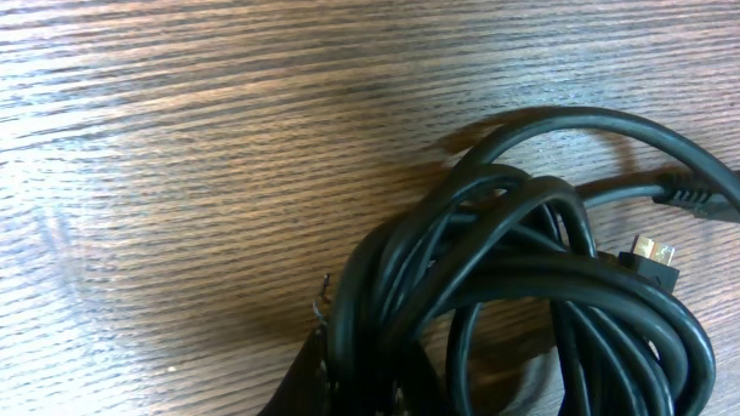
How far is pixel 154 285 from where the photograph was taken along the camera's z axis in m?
0.083

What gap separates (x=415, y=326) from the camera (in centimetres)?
8.1

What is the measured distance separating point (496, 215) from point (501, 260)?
0.44 inches

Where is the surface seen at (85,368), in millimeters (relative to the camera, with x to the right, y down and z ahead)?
(-61, 34, 82)

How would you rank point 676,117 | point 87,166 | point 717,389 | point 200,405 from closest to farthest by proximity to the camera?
point 87,166
point 200,405
point 676,117
point 717,389

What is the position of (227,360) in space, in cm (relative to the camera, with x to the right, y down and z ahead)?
(-3.4, 3.7, 9.3)

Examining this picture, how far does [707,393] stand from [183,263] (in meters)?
0.138

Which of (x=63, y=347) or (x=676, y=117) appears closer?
(x=63, y=347)

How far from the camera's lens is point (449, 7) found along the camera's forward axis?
89 mm

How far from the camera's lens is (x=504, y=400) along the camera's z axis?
0.428 feet

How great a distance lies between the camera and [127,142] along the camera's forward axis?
74 millimetres

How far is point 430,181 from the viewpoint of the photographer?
99 millimetres

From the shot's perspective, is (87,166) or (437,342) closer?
(87,166)

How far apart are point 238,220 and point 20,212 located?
0.039 metres

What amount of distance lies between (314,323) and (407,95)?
60mm

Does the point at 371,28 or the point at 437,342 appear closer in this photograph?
the point at 371,28

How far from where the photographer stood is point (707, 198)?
0.414 feet

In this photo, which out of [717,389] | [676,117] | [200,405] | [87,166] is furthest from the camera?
[717,389]

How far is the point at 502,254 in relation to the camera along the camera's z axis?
0.092 m

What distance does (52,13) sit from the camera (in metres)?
0.065

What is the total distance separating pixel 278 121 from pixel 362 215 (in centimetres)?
2.9

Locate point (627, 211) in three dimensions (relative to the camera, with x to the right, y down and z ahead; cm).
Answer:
(8.3, 0.1, 12.7)
